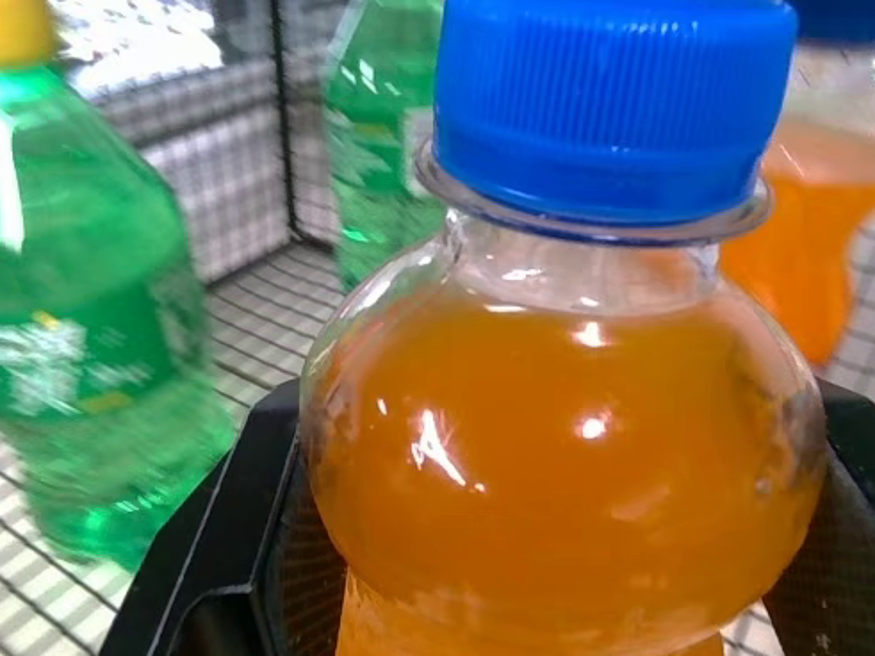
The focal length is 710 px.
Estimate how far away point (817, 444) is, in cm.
7.1
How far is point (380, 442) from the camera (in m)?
0.065
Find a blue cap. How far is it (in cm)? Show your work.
Location: (560, 138)
Edges: (437, 68), (778, 114)
Apparent size = √((778 - 437)² + (114 - 68)²) = 344 px
True size ≈ 2.9 cm
Distance from the camera = focal length · true size / apparent size = 710 · 2.9 / 344 = 6.0 cm
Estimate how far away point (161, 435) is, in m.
0.194
